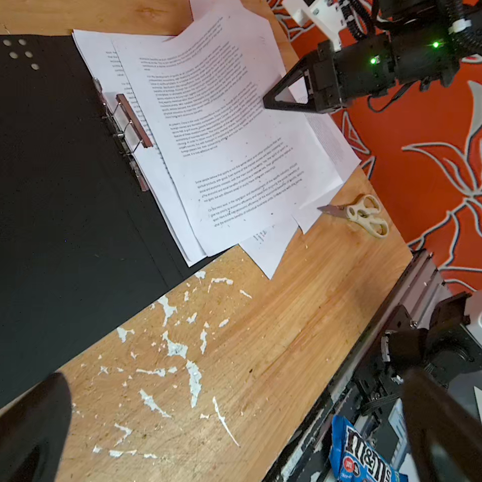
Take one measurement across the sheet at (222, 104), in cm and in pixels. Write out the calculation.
Real size: about 33.3 cm
Edges: (189, 26), (274, 224)
Size in pixels = sqrt((274 - 189)^2 + (224 - 26)^2) = 215 px
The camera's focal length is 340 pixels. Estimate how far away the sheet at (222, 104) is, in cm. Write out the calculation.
Distance from the camera = focal length * real size / size in pixels = 340 * 33.3 / 215 = 52.7 cm
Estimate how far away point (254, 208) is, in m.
0.485
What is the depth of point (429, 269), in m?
0.733
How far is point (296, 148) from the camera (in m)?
0.608
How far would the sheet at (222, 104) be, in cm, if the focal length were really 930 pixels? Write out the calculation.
Distance from the camera = focal length * real size / size in pixels = 930 * 33.3 / 215 = 144.0 cm
